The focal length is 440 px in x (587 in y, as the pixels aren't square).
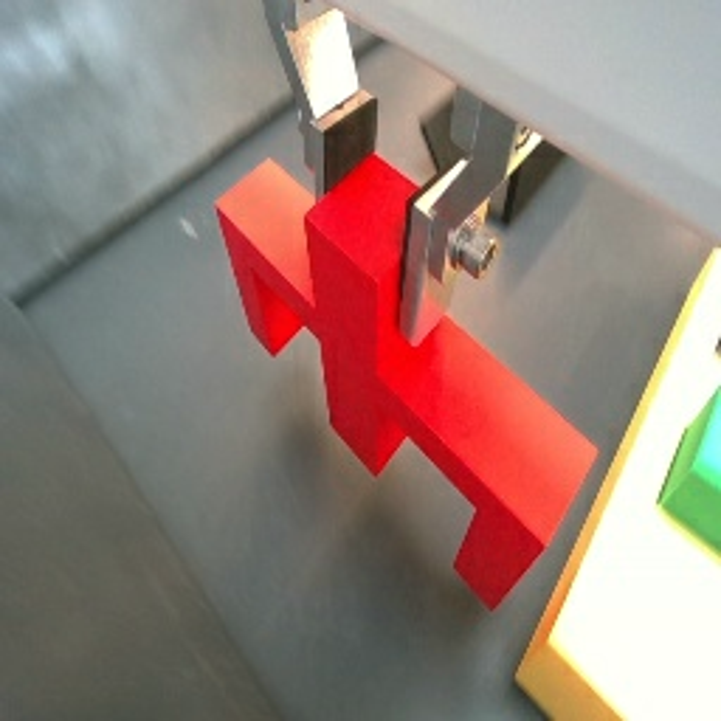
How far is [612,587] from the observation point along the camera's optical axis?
0.154 meters

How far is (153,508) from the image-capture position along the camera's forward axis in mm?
237

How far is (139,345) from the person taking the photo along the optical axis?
293mm

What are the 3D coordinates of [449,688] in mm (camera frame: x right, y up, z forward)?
(42, -106, 189)

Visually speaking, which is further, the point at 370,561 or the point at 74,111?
the point at 74,111

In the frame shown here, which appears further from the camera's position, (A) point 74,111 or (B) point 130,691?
(A) point 74,111

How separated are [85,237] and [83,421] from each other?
0.455ft

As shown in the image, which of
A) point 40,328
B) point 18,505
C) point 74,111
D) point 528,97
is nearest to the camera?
point 528,97

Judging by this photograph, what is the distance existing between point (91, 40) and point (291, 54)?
310 millimetres

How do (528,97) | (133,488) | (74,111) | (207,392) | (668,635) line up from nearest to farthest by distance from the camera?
(528,97) → (668,635) → (133,488) → (207,392) → (74,111)

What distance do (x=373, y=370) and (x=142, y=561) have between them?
0.129 metres

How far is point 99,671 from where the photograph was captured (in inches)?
6.07

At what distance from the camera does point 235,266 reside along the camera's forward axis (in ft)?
0.726

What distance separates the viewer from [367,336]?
149 mm

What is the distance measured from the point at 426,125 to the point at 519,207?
84 mm

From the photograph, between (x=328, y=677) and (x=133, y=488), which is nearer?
(x=328, y=677)

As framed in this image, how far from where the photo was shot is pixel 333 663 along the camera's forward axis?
19.7 cm

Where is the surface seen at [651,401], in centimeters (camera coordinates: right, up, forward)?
(13.4, -1.3, 19.5)

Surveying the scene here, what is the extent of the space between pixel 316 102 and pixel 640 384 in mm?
229

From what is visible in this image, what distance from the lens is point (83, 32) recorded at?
33.9 cm

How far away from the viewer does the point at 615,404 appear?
252 mm

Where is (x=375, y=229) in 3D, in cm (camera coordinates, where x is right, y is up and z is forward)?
(0.8, 3.2, 13.9)

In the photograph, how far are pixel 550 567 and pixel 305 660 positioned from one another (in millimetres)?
120
